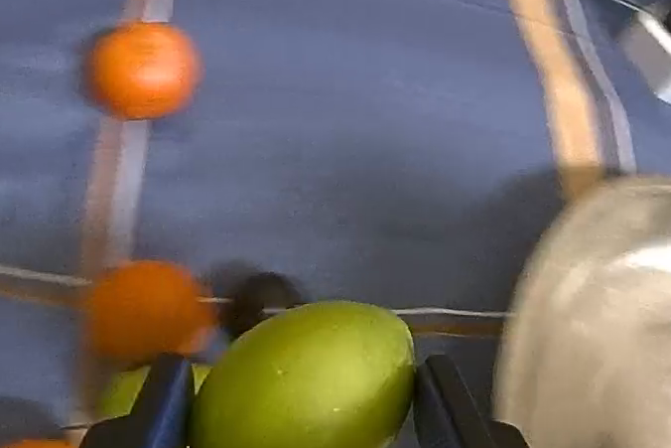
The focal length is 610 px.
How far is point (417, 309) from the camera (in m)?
0.221
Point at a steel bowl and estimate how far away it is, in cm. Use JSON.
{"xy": [652, 299], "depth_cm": 24.7}
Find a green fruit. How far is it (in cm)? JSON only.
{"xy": [299, 411], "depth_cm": 9.9}
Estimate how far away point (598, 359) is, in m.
0.228
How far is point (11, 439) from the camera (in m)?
0.172
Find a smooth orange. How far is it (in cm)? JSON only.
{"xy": [145, 71], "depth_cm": 21.7}
